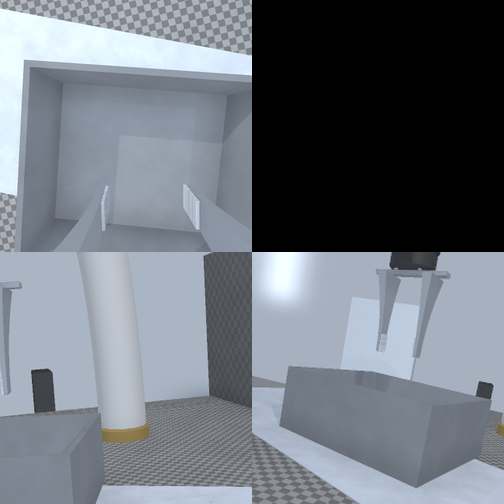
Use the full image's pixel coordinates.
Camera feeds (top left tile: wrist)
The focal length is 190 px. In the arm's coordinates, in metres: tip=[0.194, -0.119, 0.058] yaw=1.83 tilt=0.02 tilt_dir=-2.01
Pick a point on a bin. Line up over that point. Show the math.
Bin: pixel (142, 152)
Spot straight below the gripper: (138, 157)
Error right in the image ~ 0.003 m
Error up in the image ~ 0.005 m
Image right, in the arm's axes = (cos(yaw), sin(yaw)) = (cos(1.83), sin(1.83)) = (-0.256, 0.967)
Image up, in the arm's axes = (-sin(yaw), cos(yaw)) = (-0.967, -0.256)
Move = error right * image right + error up * image up = 0.003 * (-0.256, 0.967) + 0.005 * (-0.967, -0.256) = (-0.006, 0.002) m
Goal = tip + move = (0.194, -0.119) + (-0.006, 0.002) = (0.188, -0.117) m
Length of the move = sqrt((-0.006)**2 + 0.002**2) = 0.006 m
Lined up before moving (within 0.02 m)? 0.006 < 0.02, so yes
